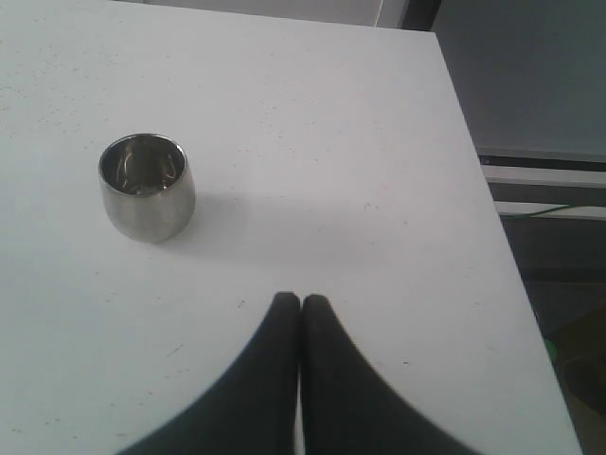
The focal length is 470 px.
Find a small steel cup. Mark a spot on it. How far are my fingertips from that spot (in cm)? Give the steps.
Where the fingertips would meet: pixel (299, 332), depth ≈ 12.0 cm
Small steel cup: pixel (133, 204), depth ≈ 36.1 cm
Forward = object depth - fingertip depth = 36.1 - 12.0 = 24.1 cm
Right of the fingertips ≈ -12.9 cm
Down from the fingertips ≈ -3.5 cm
Distance = √(forward² + right² + down²) = √(24.1² + (-12.9)² + (-3.5)²) = 27.6 cm
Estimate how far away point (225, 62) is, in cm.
58.2
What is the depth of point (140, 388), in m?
0.346
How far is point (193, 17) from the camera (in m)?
0.628
